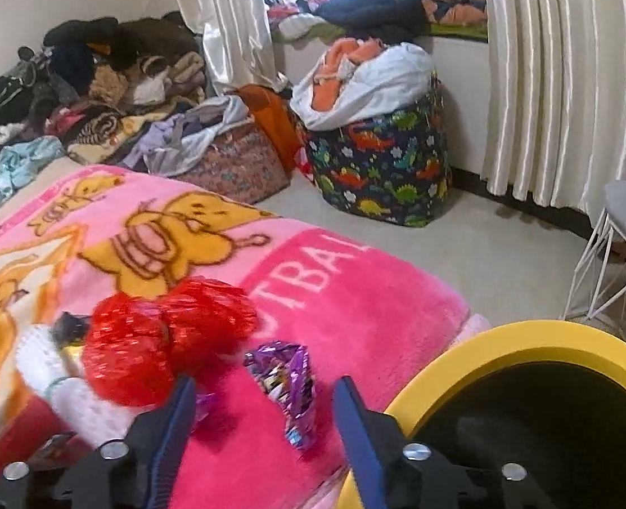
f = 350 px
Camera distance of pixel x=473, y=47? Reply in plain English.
Pixel x=473, y=47 is at a depth of 101.0 cm.
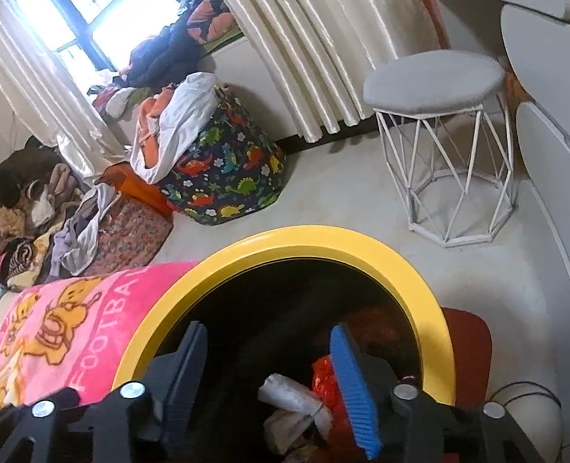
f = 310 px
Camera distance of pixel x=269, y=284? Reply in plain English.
Pixel x=269, y=284 is at a depth of 29.7 cm.
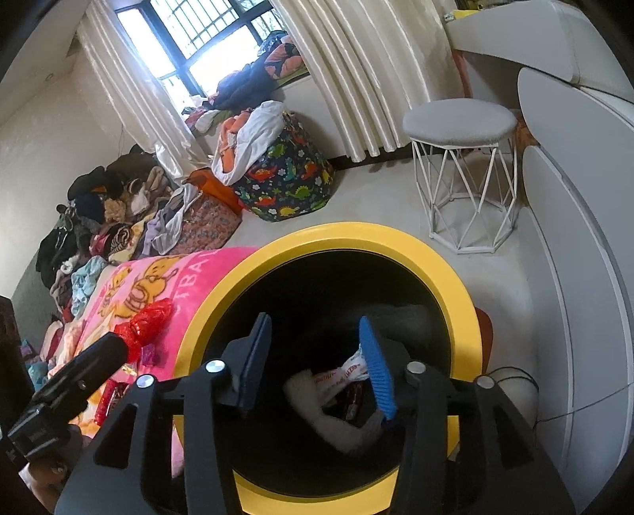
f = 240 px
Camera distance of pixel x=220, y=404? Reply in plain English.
Pixel x=220, y=404 is at a depth of 6.1 cm.
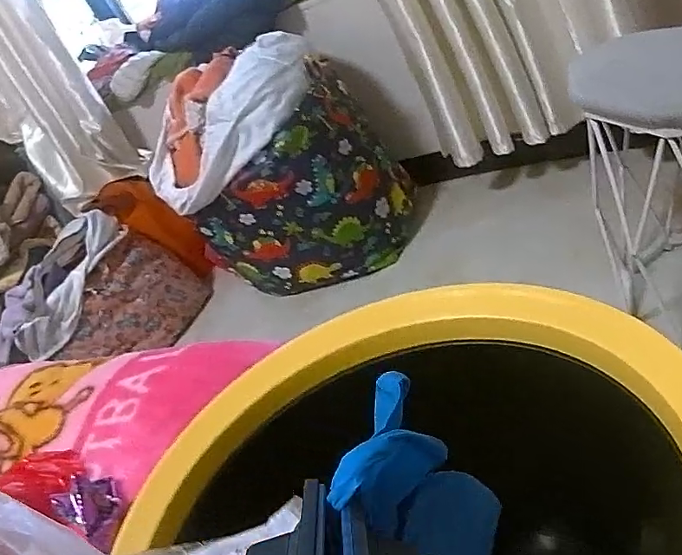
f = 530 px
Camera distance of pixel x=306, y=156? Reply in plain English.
Pixel x=306, y=156 is at a depth of 115.9 cm.
